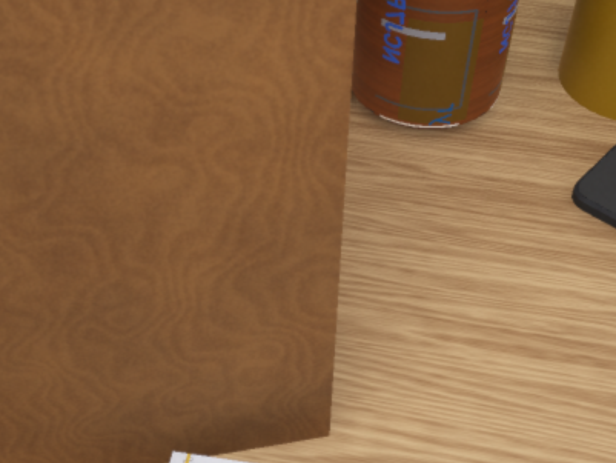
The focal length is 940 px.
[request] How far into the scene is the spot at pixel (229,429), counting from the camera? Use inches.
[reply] 14.2 in
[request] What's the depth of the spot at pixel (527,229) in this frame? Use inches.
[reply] 18.2 in
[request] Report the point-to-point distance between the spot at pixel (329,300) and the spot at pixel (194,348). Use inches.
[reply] 1.9 in
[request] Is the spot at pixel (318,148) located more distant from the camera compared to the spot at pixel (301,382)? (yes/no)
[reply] no
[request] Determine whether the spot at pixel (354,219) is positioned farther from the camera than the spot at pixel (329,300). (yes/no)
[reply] yes
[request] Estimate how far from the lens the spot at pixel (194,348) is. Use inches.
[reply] 12.6 in
